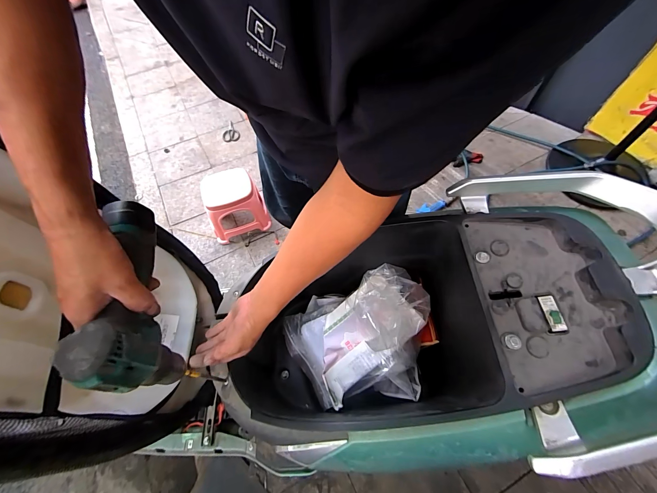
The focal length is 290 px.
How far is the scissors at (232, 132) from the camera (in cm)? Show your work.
Opposite edges: (231, 121), (231, 142)
Real span across the line of sight ≈ 12.6 cm
Span in the image = 142 - 121 = 21 px
Depth = focal length × real span / span in the image = 290 × 12.6 / 21 = 174.0 cm
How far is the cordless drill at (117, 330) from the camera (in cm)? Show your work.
Opposite edges: (128, 201), (128, 392)
Real span across the line of sight ≈ 23.6 cm
Span in the image = 392 - 201 = 191 px
Depth = focal length × real span / span in the image = 290 × 23.6 / 191 = 35.8 cm
